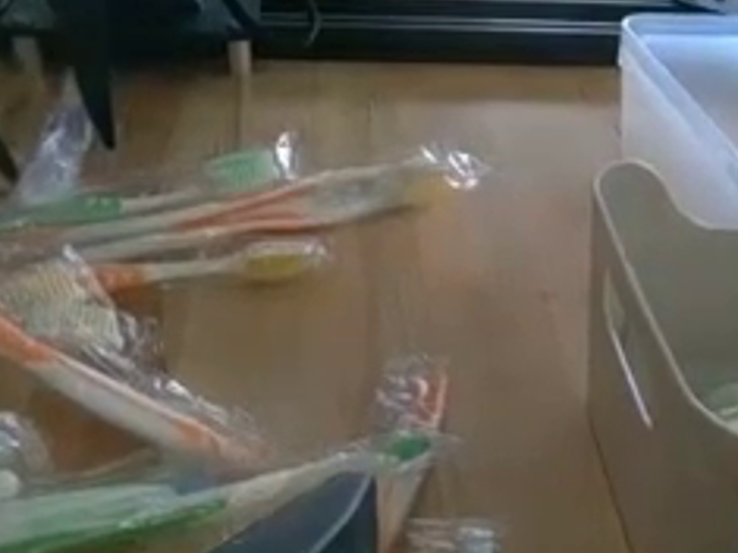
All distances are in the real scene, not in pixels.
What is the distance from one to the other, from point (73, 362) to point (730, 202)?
0.228 metres

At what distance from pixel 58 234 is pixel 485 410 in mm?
184

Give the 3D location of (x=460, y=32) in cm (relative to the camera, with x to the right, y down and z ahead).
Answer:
(5.4, -13.9, 59.1)

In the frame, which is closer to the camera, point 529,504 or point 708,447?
point 708,447

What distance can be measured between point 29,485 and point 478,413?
135 millimetres

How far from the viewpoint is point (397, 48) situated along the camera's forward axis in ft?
1.945

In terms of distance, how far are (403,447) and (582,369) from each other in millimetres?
85

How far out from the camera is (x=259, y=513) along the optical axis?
28.6 cm

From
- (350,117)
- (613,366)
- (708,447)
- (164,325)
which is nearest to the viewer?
(708,447)

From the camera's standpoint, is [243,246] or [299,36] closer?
[243,246]

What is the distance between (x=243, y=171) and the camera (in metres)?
0.448

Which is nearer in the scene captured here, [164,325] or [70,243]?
[164,325]

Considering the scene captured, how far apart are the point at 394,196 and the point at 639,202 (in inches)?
5.84

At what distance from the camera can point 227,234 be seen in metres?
0.417

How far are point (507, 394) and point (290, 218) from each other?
13.0cm

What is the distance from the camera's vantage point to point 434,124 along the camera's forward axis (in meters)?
0.524

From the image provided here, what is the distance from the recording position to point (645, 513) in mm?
265

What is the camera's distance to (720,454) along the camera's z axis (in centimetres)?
21.4

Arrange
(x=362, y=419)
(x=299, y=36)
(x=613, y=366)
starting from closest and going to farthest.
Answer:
(x=613, y=366) < (x=362, y=419) < (x=299, y=36)

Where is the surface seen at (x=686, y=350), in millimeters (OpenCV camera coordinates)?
(112, 26, 346)

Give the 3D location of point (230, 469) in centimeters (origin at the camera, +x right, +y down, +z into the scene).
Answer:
(-3.9, 5.7, 30.8)

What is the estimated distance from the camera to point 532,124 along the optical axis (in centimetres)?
52.8

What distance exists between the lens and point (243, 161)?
45.3cm
